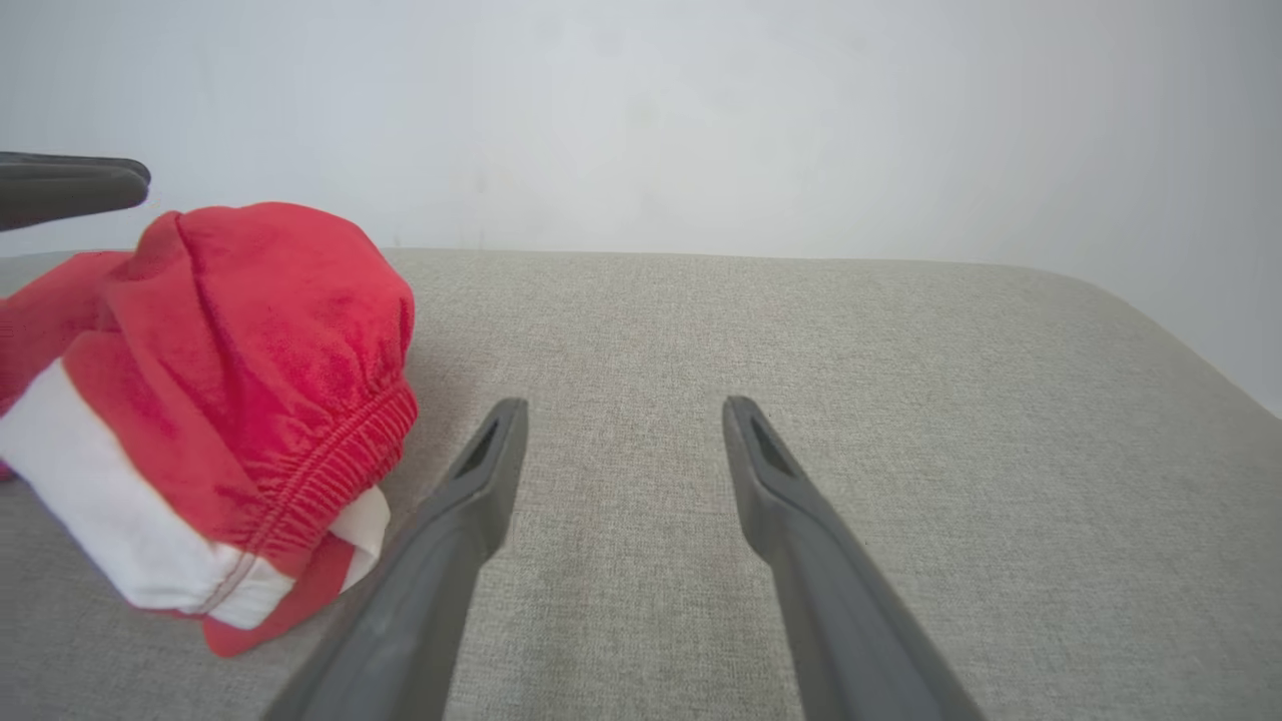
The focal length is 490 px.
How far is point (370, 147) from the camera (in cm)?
51.5
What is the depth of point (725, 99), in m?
0.46
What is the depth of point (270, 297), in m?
0.15
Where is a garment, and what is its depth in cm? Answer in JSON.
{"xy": [231, 401], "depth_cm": 13.3}
